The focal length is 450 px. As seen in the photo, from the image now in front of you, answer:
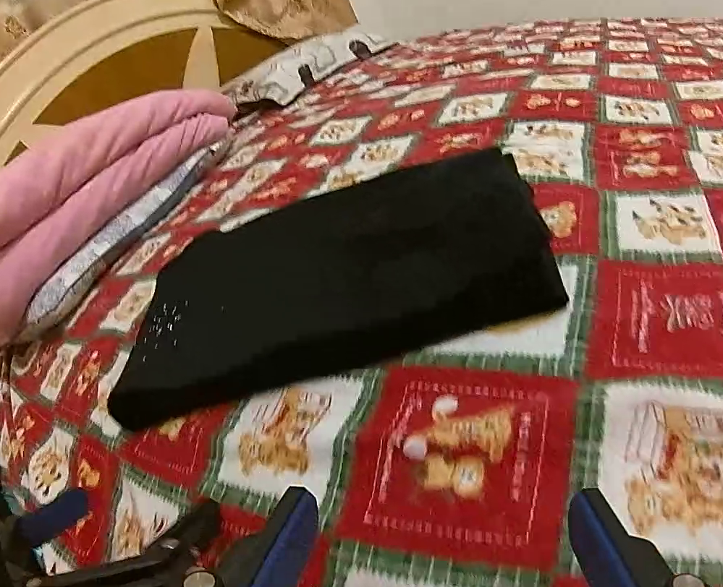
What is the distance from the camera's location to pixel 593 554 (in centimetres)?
8.2

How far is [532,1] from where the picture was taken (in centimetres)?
162.3

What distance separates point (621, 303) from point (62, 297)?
24.37 inches

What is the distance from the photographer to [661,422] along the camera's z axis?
147 mm

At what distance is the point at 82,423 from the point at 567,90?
640 millimetres

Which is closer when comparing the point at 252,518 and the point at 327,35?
the point at 252,518

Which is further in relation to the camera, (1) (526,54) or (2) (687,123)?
(1) (526,54)

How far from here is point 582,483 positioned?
146mm

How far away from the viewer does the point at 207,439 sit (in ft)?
0.806

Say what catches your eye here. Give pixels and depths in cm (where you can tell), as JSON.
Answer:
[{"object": "curved cream headboard", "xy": [67, 60]}, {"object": "pants", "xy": [349, 277], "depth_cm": 25.0}]

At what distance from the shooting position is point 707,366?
157 mm

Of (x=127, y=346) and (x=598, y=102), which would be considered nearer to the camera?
(x=127, y=346)

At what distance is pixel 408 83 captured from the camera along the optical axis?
739 millimetres

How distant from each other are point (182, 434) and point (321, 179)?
318mm

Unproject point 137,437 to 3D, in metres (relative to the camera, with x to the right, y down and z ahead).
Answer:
(-0.165, 0.093, 0.279)

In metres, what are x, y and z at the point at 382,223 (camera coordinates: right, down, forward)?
(0.012, -0.043, 0.269)

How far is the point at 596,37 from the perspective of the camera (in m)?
0.720

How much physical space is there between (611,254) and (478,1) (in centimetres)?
203.4
